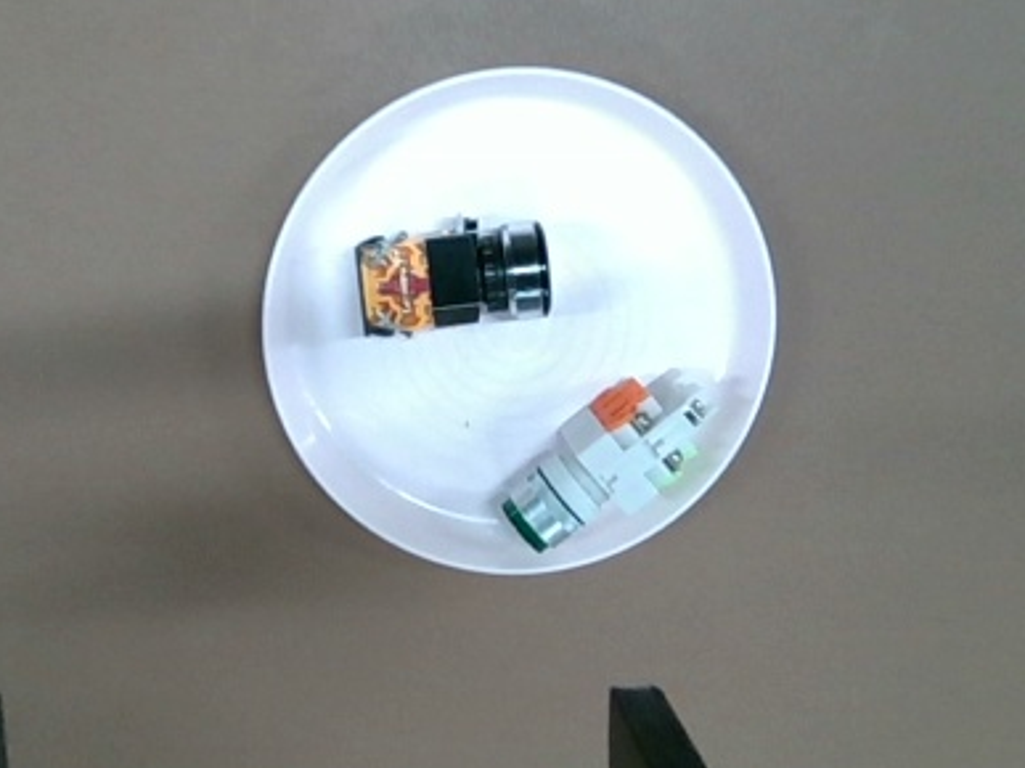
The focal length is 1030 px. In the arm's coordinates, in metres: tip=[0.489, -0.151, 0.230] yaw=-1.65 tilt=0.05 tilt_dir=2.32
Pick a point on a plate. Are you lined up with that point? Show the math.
Plate: pixel (411, 430)
Going straight down, the gripper lands at: (359, 402)
Offset right in the picture ≈ 0.020 m
Offset up in the picture ≈ -0.011 m
Picture right, in the arm's axes = (cos(yaw), sin(yaw)) = (cos(-1.65), sin(-1.65)) = (-0.079, -0.997)
Picture up, in the arm's axes = (-sin(yaw), cos(yaw)) = (0.997, -0.079)
Move = offset right × picture right + offset up × picture up = 0.020 × (-0.079, -0.997) + (-0.011) × (0.997, -0.079) = (-0.013, -0.019) m
Goal = tip + move = (0.489, -0.151) + (-0.013, -0.019) = (0.476, -0.170) m
Distance to move = √((-0.013)² + (-0.019)²) = 0.023 m
Lined up (within 0.02 m)? 0.023 ≥ 0.02, so no
